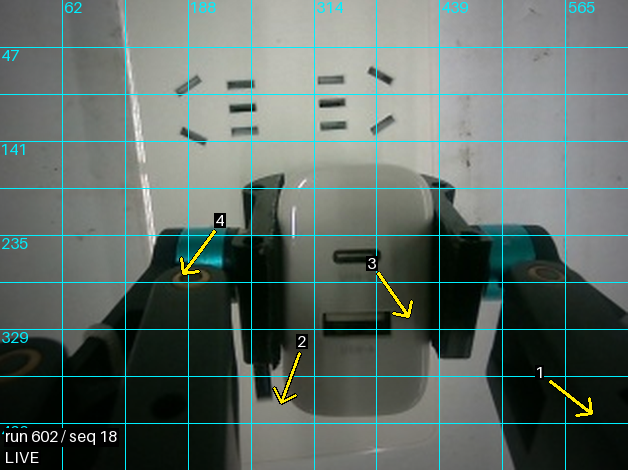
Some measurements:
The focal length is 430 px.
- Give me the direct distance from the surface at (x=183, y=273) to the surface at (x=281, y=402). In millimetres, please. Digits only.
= 74
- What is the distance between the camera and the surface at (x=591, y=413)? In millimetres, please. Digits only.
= 50
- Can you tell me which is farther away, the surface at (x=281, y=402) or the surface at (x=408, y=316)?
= surface at (x=281, y=402)
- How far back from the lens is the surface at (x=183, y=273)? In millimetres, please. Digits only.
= 77
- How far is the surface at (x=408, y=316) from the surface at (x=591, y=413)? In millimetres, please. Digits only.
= 48
